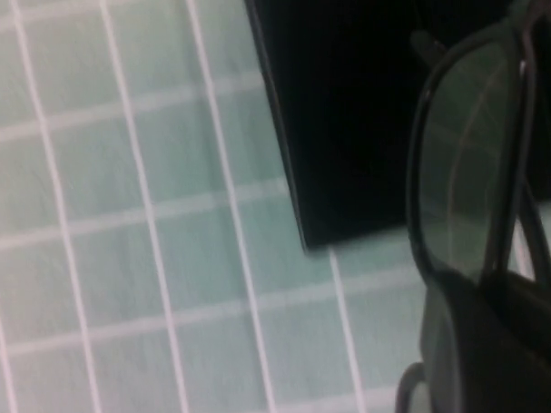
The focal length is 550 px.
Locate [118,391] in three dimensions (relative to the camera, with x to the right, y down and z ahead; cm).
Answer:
(-7.8, 9.2, 27.3)

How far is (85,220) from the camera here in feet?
0.917

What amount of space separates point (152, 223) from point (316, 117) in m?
0.101

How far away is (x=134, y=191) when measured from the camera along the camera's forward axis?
0.916 ft

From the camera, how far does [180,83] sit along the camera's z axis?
0.282 metres

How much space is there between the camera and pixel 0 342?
10.93 inches

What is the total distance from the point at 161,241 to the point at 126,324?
0.045 m

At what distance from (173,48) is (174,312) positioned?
0.134 metres

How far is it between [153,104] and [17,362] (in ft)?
0.482

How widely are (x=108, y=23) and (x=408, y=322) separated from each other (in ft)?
0.699

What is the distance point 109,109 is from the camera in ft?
0.926

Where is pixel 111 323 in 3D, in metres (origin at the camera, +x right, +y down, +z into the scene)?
(-0.082, 0.059, 0.275)

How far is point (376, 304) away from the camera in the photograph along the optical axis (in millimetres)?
270

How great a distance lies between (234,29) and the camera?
282 mm

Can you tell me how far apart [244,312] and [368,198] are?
0.088 meters

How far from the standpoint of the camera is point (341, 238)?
23.5cm

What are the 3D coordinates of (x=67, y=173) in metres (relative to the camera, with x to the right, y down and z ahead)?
(-0.106, -0.017, 0.281)

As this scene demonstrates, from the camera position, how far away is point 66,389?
0.274 metres
